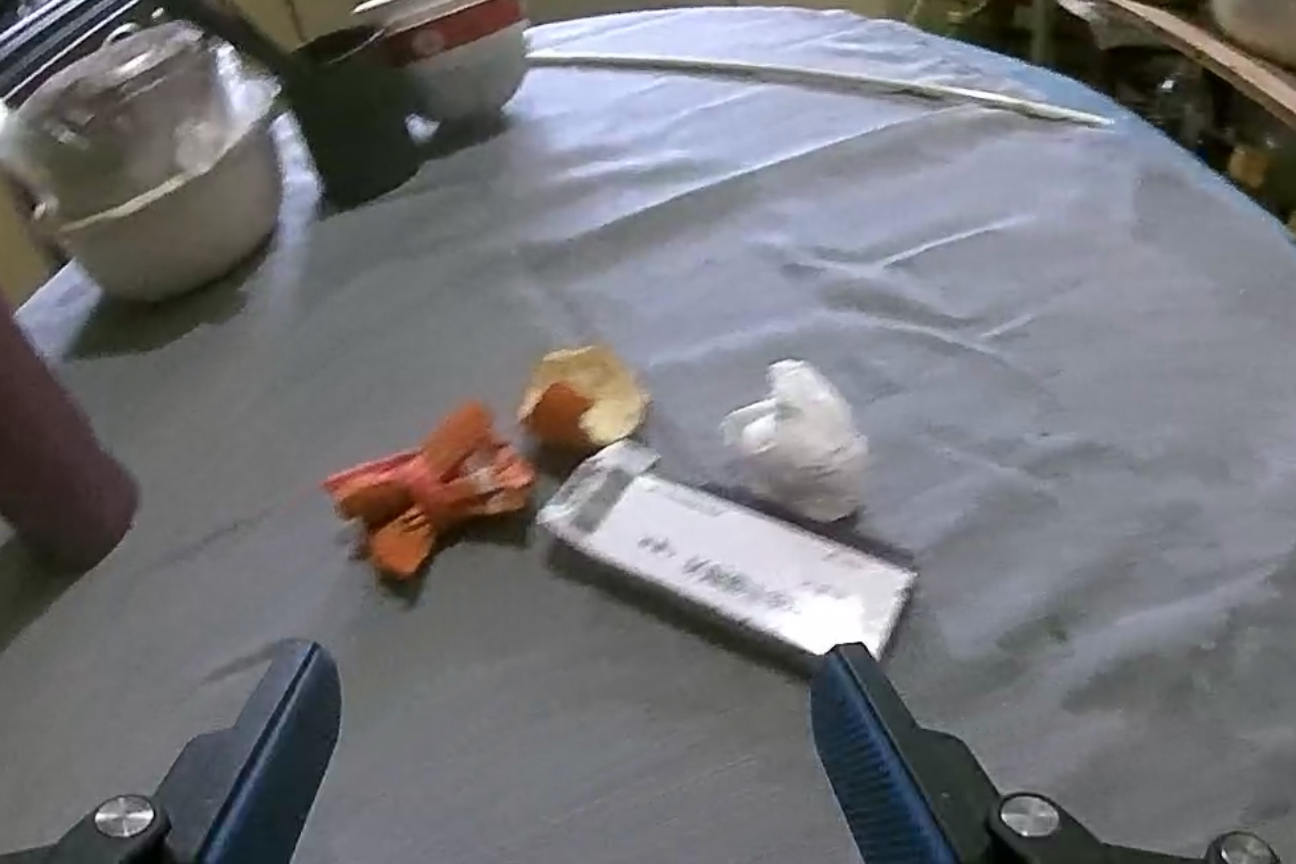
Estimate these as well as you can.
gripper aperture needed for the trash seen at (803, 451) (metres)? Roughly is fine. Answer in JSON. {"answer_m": 0.05}
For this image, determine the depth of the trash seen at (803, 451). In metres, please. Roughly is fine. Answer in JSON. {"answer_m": 0.26}
